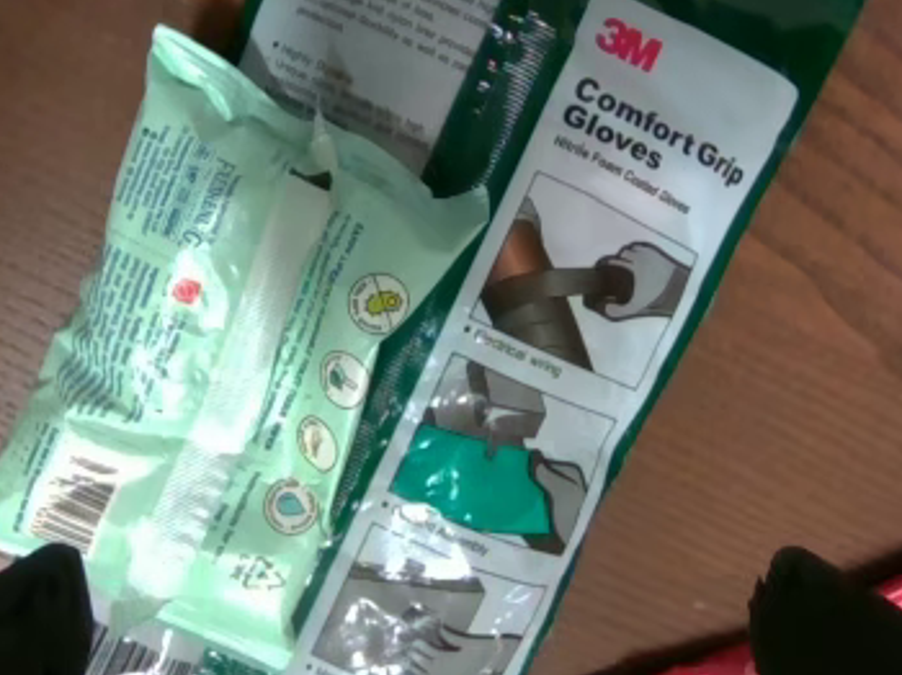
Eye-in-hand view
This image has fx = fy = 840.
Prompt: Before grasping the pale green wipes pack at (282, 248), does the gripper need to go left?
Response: yes

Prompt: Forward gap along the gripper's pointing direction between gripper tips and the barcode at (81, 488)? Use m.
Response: Something like 0.078 m.

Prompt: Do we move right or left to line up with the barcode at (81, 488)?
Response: Left, as far as I can tell.

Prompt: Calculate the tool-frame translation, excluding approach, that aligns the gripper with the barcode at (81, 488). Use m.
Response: It's 0.074 m to the left and 0.048 m down in the gripper's frame.

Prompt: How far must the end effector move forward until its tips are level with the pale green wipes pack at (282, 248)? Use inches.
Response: 3.6 in ahead.

